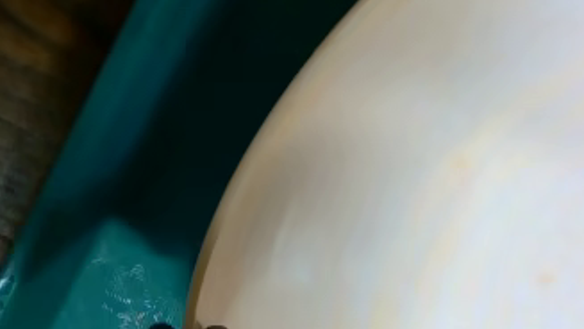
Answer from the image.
<question>As seen in the photo, which lies farther from the camera: the point at [54, 61] or the point at [492, 301]? Answer in JSON.</question>
<answer>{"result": "point at [492, 301]"}</answer>
<question>what is distance of the point at [304, 320] to the camera
Report lengths in cm. Answer in JSON.</question>
<answer>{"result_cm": 11.0}</answer>
<question>Report the depth value at the point at [322, 244]. Report lengths in cm. Answer in JSON.</question>
<answer>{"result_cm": 10.6}</answer>
<question>What is the Euclidean distance between the point at [54, 61] and the point at [304, 320]? Report lengths in cm. Answer in JSON.</question>
<answer>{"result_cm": 6.5}</answer>
<question>Tell me the distance between the point at [492, 301] and the point at [352, 303]. Report lengths in cm. Answer in JSON.</question>
<answer>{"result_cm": 2.9}</answer>
<question>What's the depth to the point at [352, 303]? Report lengths in cm. Answer in JSON.</question>
<answer>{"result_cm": 11.2}</answer>
<question>How far is the point at [488, 261] from the point at [322, 244]? Report lengths in cm. Answer in JSON.</question>
<answer>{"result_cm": 3.4}</answer>
<question>camera to the point at [488, 261] distance pls
Report lengths in cm. Answer in JSON.</question>
<answer>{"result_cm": 11.9}</answer>
